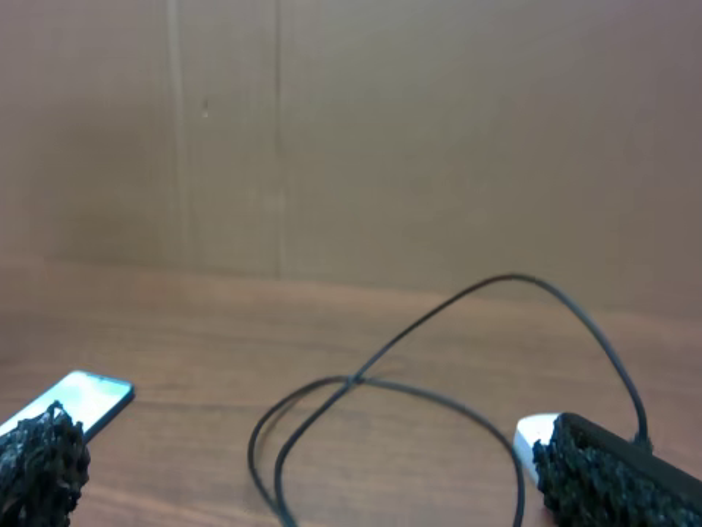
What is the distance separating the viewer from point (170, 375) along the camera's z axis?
458 mm

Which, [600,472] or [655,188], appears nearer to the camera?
[600,472]

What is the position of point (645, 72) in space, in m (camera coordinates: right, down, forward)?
(0.318, -0.207, 0.531)

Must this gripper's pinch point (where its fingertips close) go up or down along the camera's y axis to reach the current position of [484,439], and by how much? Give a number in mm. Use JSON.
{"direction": "down", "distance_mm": 112}

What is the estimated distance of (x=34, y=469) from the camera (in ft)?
0.244

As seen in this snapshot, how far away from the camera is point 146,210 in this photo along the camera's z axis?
66.8 centimetres

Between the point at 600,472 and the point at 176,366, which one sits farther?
the point at 176,366

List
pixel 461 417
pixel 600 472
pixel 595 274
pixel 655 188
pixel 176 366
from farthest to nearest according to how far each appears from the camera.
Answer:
pixel 595 274
pixel 655 188
pixel 176 366
pixel 461 417
pixel 600 472

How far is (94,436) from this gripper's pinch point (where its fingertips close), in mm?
367

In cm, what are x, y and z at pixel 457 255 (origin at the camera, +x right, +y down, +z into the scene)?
(13.7, -1.1, 63.3)

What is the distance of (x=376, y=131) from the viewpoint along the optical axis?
0.590m

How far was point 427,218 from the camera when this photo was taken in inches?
24.43

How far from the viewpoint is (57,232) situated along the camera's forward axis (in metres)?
0.700

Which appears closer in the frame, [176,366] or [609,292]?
[176,366]

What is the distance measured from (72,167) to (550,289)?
67.6cm

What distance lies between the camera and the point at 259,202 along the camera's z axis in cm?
64.3

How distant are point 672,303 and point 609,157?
21.0 centimetres

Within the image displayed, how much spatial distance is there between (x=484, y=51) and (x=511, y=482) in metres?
0.442

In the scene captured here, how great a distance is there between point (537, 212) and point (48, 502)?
1.970 feet

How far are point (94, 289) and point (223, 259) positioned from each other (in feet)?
0.580

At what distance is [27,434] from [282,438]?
336 mm

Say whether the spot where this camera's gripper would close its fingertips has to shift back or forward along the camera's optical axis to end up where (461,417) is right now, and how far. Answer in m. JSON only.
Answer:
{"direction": "forward", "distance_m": 0.331}

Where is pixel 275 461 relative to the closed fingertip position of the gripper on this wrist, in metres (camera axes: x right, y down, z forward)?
(-0.053, 0.120, 0.272)

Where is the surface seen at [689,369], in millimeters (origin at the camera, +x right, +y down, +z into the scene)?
(350, 110, 512)

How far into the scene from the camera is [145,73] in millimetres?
600

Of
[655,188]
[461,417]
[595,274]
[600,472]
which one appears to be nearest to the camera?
[600,472]

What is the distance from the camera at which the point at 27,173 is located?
0.672 meters
